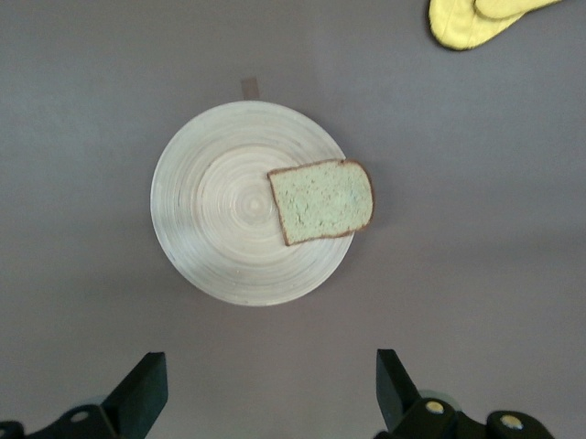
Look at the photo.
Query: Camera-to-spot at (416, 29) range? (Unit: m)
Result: 0.497
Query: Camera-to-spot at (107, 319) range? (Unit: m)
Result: 0.597
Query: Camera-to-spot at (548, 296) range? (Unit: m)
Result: 0.576
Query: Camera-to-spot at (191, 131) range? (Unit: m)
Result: 0.498
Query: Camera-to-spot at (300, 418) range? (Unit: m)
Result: 0.630
